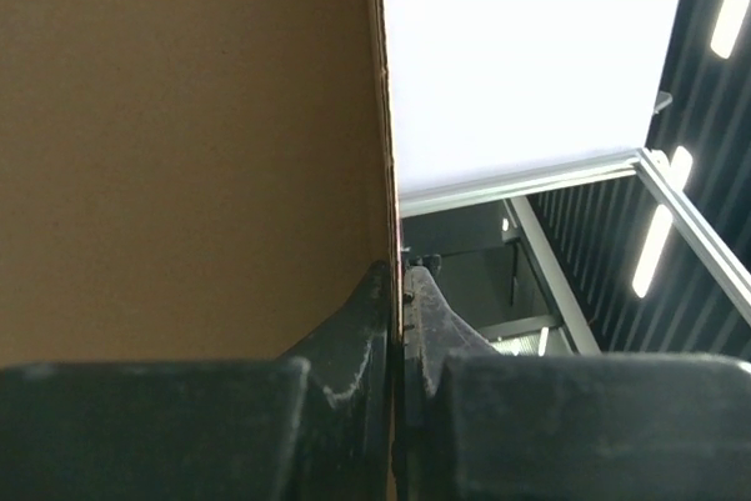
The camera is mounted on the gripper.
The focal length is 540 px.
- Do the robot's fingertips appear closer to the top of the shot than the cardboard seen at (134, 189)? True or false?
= False
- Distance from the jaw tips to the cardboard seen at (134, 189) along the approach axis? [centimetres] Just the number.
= 1.0
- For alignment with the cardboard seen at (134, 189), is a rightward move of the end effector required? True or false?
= False
